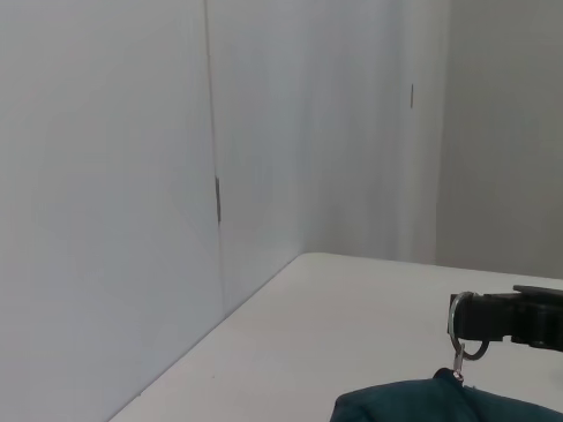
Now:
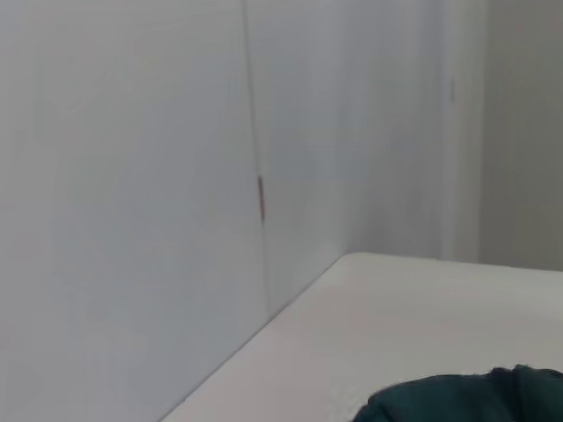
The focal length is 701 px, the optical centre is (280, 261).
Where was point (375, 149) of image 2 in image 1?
[333, 150]
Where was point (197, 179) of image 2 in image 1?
[154, 180]
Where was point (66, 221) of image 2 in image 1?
[21, 222]
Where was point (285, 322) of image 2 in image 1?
[241, 319]
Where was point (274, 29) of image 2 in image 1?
[232, 33]
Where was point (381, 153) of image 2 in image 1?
[338, 155]
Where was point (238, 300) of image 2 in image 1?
[193, 298]
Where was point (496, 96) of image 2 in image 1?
[454, 99]
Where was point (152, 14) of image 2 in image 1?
[110, 19]
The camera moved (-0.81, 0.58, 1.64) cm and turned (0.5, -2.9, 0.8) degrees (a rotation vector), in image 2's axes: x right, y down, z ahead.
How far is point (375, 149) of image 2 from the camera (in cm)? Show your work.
Same point in image 1: (333, 150)
Lens distortion: small
Without the rotation = (333, 150) rotated by (-0.5, 2.9, -0.8) degrees = (367, 155)
Disparity in x = 367 − 375 = -8 px, too small to triangulate
Depth by eye ≈ 90.6 cm
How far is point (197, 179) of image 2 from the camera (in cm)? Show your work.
Same point in image 1: (154, 180)
Lens distortion: small
Without the rotation = (154, 180) rotated by (-0.5, 2.9, -0.8) degrees = (189, 188)
Disparity in y = 188 − 179 = 9 px, too small to triangulate
Depth by eye ≈ 53.3 cm
